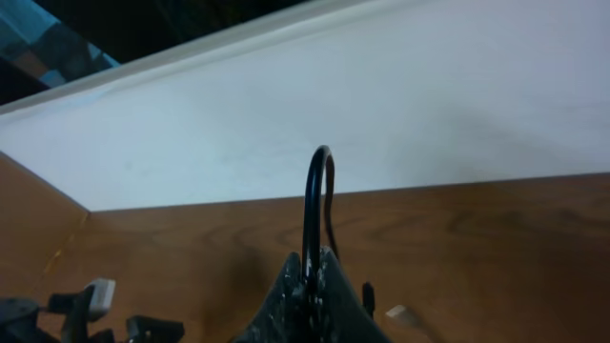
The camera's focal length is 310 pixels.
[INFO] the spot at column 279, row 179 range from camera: 68 centimetres
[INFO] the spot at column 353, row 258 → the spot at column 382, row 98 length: 29 centimetres
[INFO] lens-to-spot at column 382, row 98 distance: 48 centimetres
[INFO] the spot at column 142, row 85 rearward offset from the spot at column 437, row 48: 15 centimetres
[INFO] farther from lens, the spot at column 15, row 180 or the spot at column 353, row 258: the spot at column 15, row 180
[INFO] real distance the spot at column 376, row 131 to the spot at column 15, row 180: 97 centimetres
